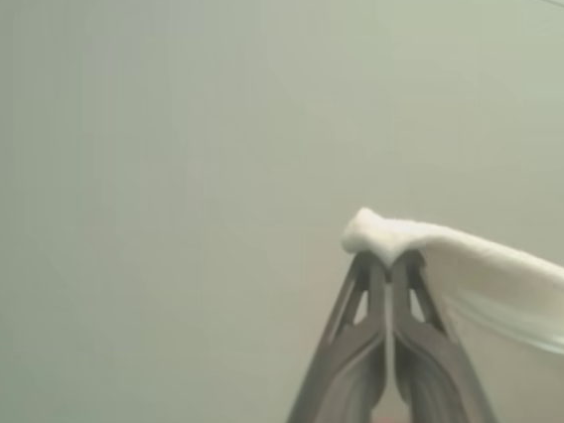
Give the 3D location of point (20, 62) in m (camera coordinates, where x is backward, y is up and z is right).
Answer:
(-0.530, 0.143, -0.245)

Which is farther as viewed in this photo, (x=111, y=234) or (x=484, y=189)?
(x=484, y=189)

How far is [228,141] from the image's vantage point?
1.810 ft

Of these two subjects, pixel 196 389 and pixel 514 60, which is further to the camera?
pixel 514 60

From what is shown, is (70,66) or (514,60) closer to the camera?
(70,66)

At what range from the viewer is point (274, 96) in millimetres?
558

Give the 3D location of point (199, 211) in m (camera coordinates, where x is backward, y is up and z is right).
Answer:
(-0.548, -0.001, -0.084)

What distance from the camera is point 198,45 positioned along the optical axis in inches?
21.63

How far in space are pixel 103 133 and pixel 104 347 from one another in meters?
0.214

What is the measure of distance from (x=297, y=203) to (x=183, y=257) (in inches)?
5.22

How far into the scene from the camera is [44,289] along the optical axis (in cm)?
53.1

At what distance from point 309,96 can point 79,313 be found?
0.326 m

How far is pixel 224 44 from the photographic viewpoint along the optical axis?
55.3 centimetres

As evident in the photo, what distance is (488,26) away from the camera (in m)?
0.591

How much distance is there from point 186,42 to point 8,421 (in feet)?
1.362

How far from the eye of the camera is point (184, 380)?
1.783 feet

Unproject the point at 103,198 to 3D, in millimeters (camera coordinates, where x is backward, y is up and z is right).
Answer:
(-538, 13, -173)

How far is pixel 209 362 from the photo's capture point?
1.795 ft

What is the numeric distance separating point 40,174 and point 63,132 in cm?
4.6

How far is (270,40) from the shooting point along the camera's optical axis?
558 mm

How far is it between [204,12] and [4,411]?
0.445 meters
